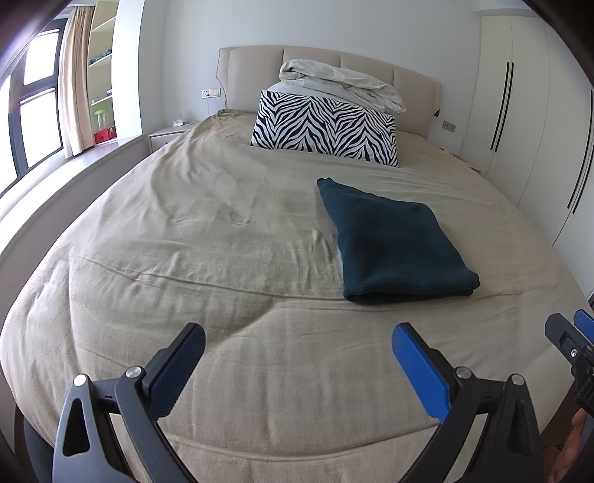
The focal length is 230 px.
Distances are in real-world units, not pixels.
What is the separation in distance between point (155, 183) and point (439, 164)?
127.6 cm

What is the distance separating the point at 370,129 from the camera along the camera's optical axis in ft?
2.673

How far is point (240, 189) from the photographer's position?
51.3 cm

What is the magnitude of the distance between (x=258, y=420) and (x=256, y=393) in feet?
0.096

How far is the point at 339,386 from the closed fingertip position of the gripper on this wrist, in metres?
0.136

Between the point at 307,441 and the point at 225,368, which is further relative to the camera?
the point at 225,368

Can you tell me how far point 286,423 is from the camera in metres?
0.177

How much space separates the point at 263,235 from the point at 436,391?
355 millimetres

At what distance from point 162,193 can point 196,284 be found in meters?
0.335

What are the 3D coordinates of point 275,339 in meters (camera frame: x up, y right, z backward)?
(-0.093, -0.025, -0.250)

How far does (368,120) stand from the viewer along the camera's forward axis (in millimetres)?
817

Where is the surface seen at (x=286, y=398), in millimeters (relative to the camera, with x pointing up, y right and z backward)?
(-140, -12, -198)

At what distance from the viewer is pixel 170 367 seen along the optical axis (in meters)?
0.071

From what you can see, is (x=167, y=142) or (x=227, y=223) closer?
(x=227, y=223)

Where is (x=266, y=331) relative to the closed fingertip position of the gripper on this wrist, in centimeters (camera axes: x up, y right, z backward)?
(-5.1, -3.7, -12.6)

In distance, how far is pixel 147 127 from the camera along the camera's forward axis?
1497mm

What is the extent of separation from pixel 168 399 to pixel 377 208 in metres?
0.432

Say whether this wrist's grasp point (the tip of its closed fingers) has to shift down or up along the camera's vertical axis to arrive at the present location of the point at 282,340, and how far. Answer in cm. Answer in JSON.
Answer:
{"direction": "down", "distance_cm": 5.9}

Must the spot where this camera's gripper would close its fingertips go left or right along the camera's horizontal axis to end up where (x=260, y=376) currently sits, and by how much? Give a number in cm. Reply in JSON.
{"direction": "left", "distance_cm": 3.9}

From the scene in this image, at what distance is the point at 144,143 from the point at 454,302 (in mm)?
2249

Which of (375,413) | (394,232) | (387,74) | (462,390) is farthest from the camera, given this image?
(387,74)

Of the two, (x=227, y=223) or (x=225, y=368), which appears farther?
(x=227, y=223)

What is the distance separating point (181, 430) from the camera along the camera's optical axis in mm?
153

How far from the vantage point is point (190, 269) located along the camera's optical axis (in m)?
0.314

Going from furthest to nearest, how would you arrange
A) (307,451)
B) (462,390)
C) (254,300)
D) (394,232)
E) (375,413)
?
(394,232), (254,300), (375,413), (307,451), (462,390)

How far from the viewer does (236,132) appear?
1.017 meters

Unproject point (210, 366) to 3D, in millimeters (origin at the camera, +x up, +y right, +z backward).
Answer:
(-117, -93, -213)
